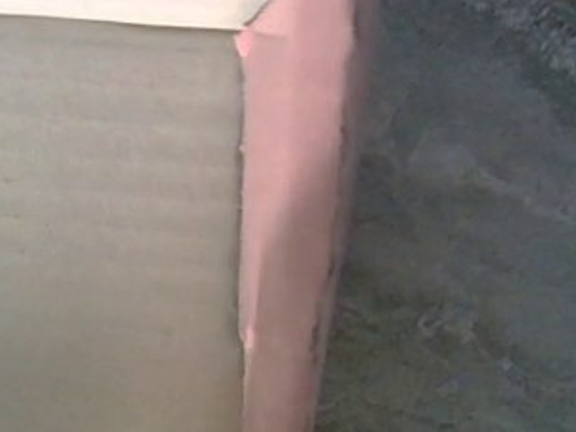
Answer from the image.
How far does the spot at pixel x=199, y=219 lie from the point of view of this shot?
96 millimetres
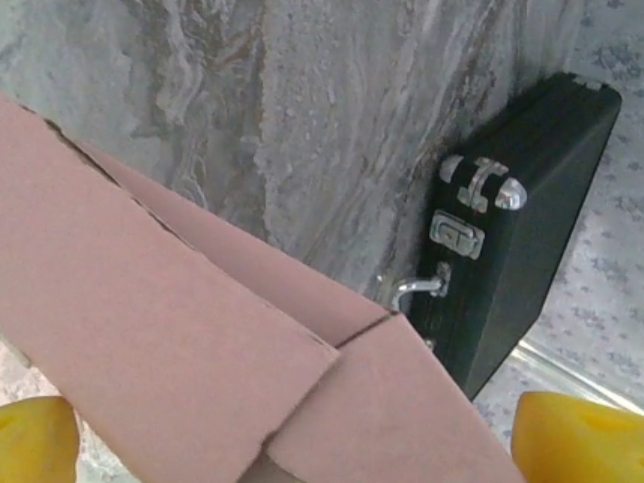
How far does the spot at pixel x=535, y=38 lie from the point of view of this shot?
473 millimetres
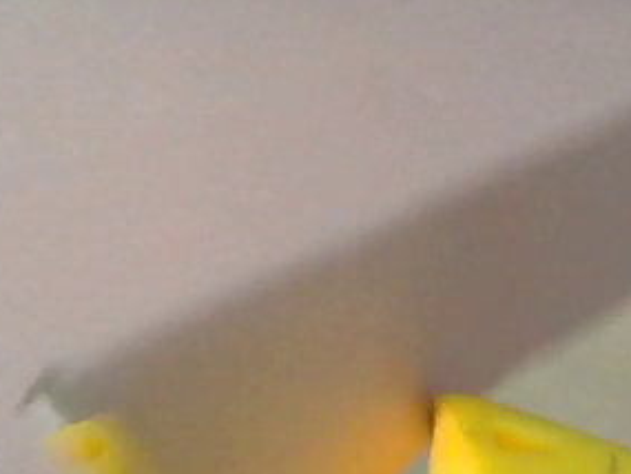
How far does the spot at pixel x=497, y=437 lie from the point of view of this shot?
85 millimetres
